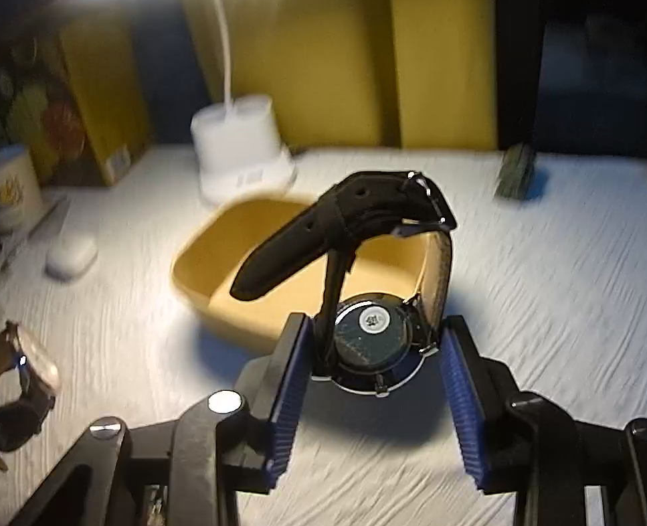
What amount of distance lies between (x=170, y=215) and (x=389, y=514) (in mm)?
352

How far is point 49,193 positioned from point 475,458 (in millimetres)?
616

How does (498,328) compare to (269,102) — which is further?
(269,102)

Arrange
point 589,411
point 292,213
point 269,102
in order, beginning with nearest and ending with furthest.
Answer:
point 589,411, point 292,213, point 269,102

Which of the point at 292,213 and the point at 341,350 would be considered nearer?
the point at 341,350

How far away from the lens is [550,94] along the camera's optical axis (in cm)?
51.8

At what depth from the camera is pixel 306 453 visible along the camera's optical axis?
0.22 meters

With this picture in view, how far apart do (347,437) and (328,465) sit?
2.1cm

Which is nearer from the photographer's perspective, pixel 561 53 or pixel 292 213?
pixel 292 213

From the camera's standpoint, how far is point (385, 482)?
0.664ft

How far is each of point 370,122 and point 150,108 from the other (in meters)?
0.32

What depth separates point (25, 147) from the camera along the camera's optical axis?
1.417ft

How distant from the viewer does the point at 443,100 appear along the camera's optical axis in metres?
0.39

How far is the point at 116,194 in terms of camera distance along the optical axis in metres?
0.47

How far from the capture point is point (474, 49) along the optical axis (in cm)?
32.7

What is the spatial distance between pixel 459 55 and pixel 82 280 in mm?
428

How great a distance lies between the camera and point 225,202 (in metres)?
0.41

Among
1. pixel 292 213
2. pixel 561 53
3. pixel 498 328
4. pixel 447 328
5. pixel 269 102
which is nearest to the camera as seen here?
pixel 447 328

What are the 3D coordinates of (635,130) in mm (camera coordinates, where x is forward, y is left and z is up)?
(456, -463, 188)

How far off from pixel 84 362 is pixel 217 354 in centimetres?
12.0

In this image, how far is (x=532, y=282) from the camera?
0.28 meters

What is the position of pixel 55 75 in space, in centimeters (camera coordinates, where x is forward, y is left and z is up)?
(36.8, 32.4, 20.3)

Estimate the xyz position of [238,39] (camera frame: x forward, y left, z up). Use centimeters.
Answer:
(39.5, 10.0, 24.0)
